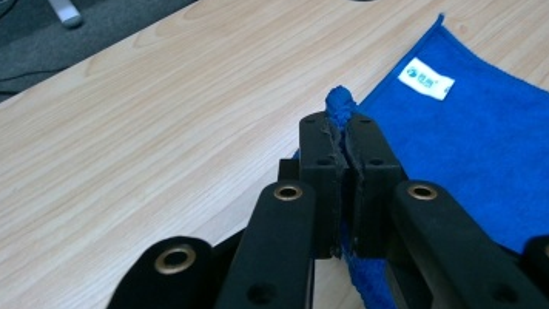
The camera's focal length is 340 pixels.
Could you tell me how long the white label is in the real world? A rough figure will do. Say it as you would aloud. thirty-two millimetres
